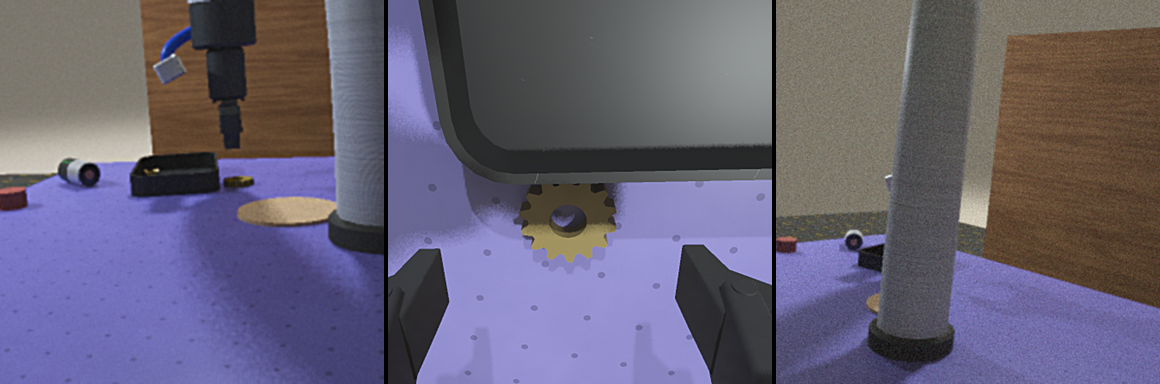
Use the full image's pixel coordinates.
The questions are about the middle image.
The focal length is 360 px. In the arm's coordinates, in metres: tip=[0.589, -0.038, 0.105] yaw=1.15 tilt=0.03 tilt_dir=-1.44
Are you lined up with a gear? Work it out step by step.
Gear: at (563, 235)
Spot straight below the gripper: (564, 198)
Error right in the picture ≈ 0.000 m
Error up in the picture ≈ -0.013 m
Picture right, in the arm's axes = (cos(yaw), sin(yaw)) = (cos(1.15), sin(1.15)) = (0.408, 0.913)
Picture up, in the arm's axes = (-sin(yaw), cos(yaw)) = (-0.913, 0.408)
Move = error right · picture right + error up · picture up = 0.000 · (0.408, 0.913) + (-0.013) · (-0.913, 0.408) = (0.012, -0.005) m
New position = tip + move = (0.589, -0.038) + (0.012, -0.005) = (0.601, -0.043) m
Length of the move = √(0.012² + (-0.005)²) = 0.013 m
Lined up (within 0.02 m)? 0.013 < 0.02, so yes
